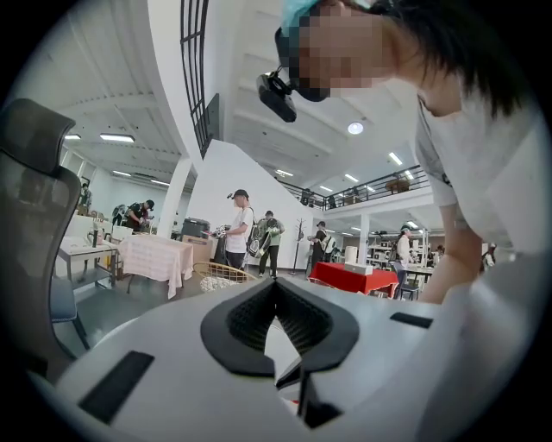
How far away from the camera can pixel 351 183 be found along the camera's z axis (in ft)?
22.363

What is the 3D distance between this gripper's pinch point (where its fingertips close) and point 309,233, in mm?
4323

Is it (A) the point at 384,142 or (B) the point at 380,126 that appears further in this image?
(A) the point at 384,142

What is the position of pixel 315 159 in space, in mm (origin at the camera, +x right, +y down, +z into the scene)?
(2107, -3075, 6307)

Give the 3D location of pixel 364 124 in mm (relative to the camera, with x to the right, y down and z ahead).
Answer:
(3607, -3763, 3946)

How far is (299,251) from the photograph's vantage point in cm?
405.1

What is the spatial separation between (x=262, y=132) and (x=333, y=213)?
16.270 feet

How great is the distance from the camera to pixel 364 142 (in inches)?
181.80

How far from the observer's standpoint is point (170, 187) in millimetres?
2351

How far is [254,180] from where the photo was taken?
3976 millimetres

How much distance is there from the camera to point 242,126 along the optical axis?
5.137 meters

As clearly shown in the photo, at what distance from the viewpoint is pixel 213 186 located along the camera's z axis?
139.26 inches

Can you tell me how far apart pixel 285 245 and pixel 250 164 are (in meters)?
2.849

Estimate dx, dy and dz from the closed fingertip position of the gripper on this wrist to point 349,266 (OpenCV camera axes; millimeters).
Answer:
(746, 438, 1049)

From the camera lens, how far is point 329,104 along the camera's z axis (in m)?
3.728

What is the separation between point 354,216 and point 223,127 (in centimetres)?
652.1

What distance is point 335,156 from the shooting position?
19.300 ft

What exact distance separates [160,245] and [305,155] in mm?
6828

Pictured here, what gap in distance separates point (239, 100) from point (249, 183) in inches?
140.87

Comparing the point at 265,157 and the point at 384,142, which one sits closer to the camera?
the point at 384,142

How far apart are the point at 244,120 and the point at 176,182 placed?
431.9cm

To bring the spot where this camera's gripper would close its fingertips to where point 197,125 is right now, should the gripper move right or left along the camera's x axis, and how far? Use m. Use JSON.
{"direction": "left", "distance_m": 2.114}

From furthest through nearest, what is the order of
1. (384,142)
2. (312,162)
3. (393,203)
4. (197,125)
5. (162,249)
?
(312,162), (384,142), (393,203), (197,125), (162,249)

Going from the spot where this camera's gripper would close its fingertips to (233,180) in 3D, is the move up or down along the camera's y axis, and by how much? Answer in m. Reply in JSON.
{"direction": "up", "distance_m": 1.176}

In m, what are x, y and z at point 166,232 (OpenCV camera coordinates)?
(-2.242, 0.310, 2.223)

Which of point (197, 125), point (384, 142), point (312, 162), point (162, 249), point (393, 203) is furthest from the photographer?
point (312, 162)

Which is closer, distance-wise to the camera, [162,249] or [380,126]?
[162,249]
